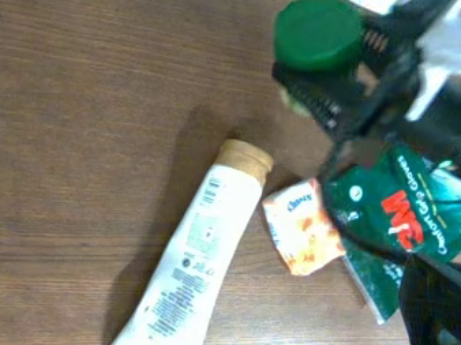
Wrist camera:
If the image gets a direction arrow showing which way the gripper must move to reach the tan cap at (246, 160), does it point right or left? -> Right.
If you scanned the image starting at its right edge, which would you reach last, the green ribbed cap at (319, 33) or the tan cap at (246, 160)? -> The tan cap.
In a 1x2 grid whose cells are indexed by increasing x, which cell contains the green ribbed cap at (319, 33), column 0 or column 1? -> Column 1.
